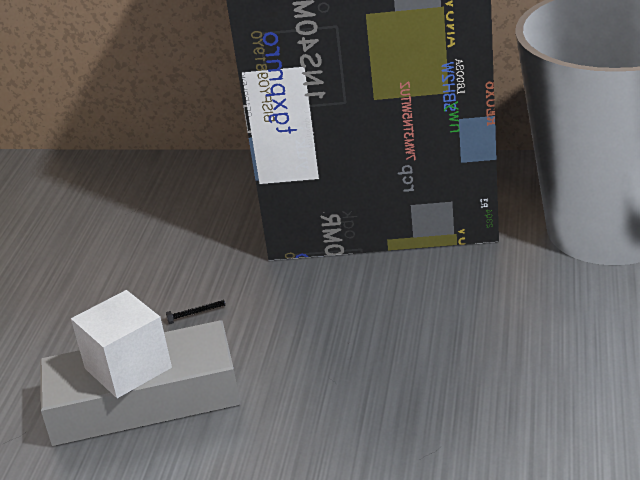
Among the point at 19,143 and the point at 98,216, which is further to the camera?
the point at 19,143

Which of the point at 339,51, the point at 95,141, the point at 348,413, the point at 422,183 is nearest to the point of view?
the point at 348,413

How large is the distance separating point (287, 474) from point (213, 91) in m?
0.243

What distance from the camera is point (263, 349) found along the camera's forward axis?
1.595 feet

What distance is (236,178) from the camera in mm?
601

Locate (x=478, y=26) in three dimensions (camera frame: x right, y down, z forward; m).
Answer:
(0.062, -0.083, 0.473)

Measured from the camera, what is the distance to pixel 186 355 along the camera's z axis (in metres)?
0.458

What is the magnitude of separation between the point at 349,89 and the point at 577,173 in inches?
3.82

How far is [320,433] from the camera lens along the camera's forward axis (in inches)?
17.40

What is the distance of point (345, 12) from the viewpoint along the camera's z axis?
18.53 inches

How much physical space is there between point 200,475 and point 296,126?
0.151m

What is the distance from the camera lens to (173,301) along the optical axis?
520mm

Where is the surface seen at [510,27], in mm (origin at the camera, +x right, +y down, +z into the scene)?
(88, -98, 558)

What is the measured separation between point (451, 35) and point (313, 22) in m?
0.054

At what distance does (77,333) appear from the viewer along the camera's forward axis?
44.6 cm

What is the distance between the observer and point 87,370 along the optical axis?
17.95 inches

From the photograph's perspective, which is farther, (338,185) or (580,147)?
(338,185)

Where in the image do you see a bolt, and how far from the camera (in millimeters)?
(193,311), 508 millimeters
